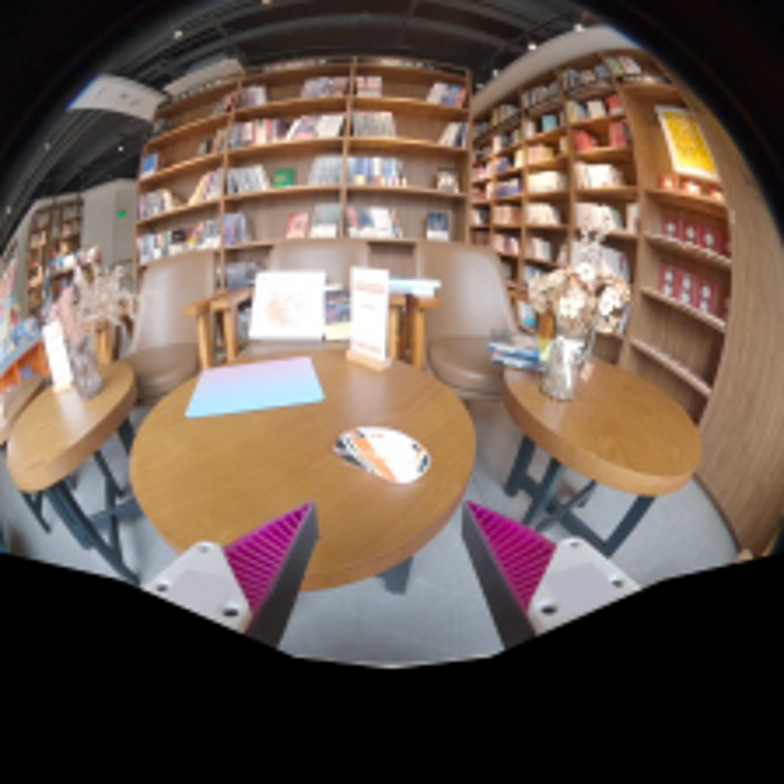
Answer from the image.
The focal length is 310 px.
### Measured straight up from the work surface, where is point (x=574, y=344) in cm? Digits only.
12.2

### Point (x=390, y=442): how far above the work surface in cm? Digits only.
3.4

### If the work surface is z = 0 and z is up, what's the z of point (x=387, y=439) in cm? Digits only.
3.4

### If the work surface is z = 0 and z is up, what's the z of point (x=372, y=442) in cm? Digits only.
3.3

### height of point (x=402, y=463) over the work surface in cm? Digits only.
2.0

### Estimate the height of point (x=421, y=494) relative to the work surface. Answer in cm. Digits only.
0.0

